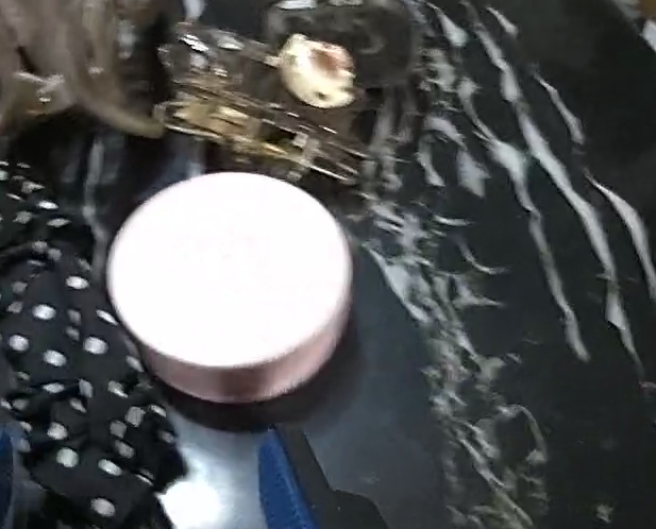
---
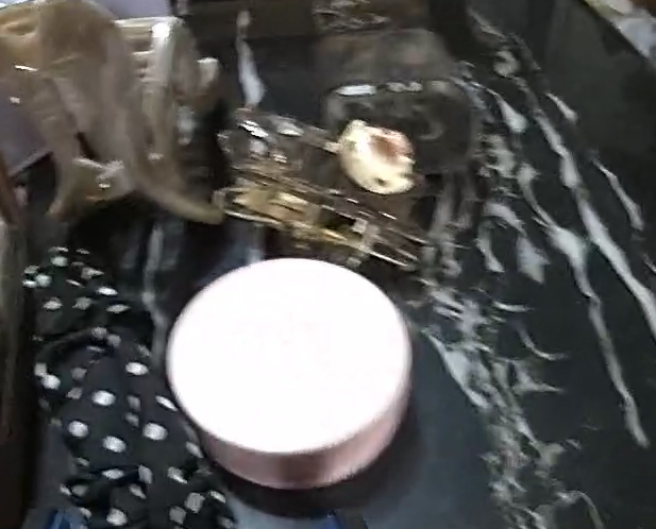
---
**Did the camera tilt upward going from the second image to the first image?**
no

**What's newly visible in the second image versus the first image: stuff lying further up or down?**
up

